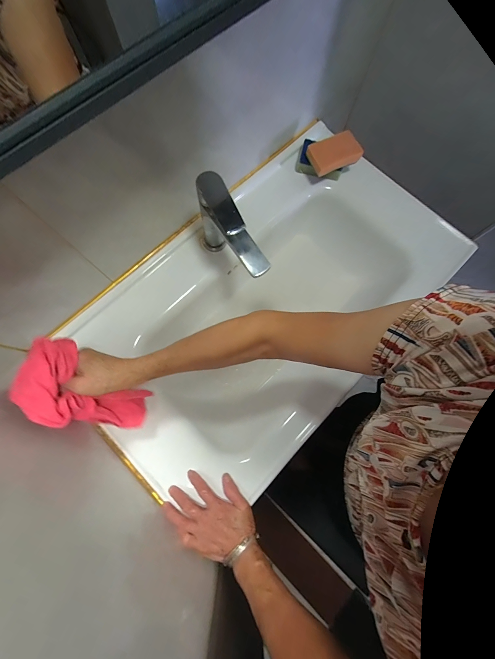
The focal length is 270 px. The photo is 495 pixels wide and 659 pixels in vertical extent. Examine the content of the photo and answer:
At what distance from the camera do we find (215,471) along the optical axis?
485mm

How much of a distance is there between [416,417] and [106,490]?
411 mm

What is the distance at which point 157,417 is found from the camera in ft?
1.637

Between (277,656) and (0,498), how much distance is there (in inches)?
13.19

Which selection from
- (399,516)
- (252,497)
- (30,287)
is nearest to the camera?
(399,516)

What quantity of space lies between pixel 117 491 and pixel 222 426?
201 millimetres

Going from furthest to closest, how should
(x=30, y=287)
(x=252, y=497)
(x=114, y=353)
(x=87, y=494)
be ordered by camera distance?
(x=114, y=353), (x=252, y=497), (x=30, y=287), (x=87, y=494)

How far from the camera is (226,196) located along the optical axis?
405mm

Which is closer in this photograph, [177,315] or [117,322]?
[117,322]

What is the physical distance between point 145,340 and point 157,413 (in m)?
0.159

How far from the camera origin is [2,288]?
15.28 inches

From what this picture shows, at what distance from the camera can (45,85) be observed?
387 millimetres

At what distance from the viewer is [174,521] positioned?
16.94 inches

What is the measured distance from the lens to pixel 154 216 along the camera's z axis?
1.689 ft

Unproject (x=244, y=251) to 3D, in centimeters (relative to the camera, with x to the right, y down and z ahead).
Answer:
(-0.5, -12.7, 43.9)

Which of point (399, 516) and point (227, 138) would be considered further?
point (227, 138)

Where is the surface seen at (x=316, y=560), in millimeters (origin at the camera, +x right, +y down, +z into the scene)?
(278, 940, 1100)

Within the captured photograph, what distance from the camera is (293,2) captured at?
403mm

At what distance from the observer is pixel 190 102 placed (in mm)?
424

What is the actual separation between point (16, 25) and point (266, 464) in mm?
719

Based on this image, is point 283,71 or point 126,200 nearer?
point 126,200

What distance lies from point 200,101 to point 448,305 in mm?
473

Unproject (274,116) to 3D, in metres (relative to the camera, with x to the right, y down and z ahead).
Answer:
(0.069, -0.546, 0.693)
